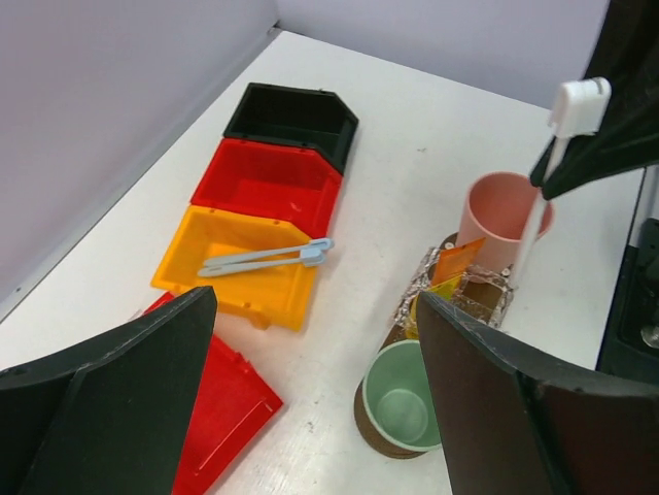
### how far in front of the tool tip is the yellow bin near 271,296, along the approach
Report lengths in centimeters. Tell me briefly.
21.3 centimeters.

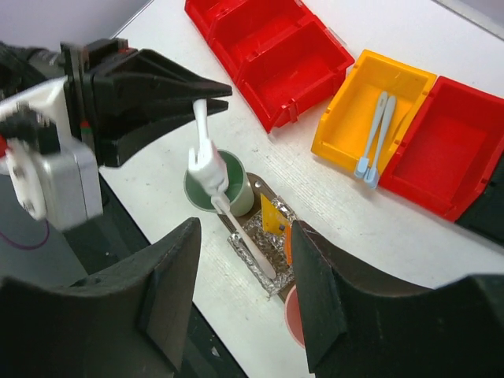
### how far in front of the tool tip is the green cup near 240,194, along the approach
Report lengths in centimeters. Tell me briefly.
17.6 centimeters.

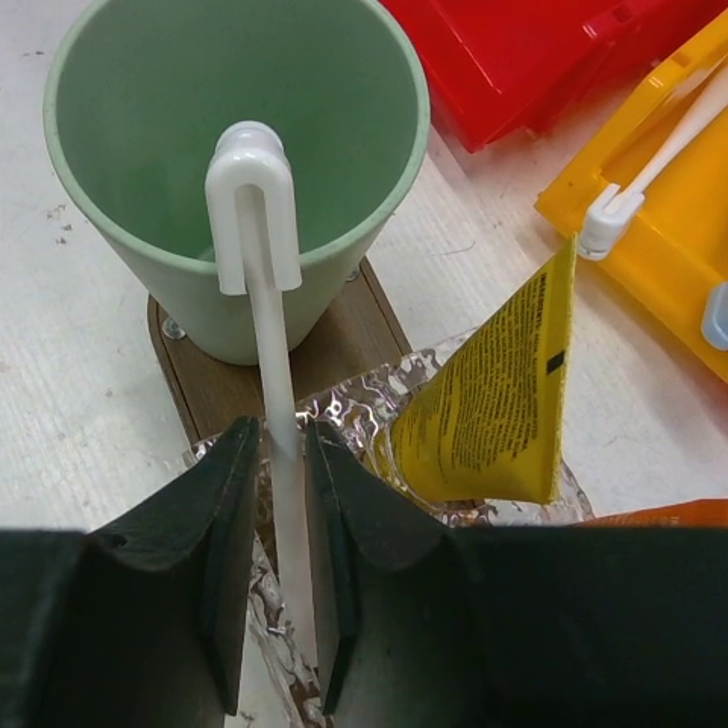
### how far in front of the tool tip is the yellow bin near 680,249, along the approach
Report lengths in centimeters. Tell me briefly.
11.7 centimeters.

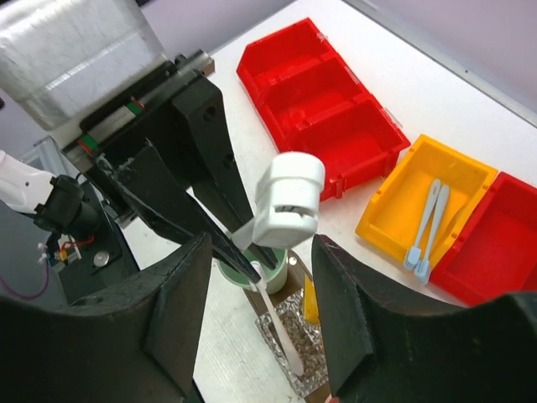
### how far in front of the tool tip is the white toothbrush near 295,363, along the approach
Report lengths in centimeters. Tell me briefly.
1.9 centimeters.

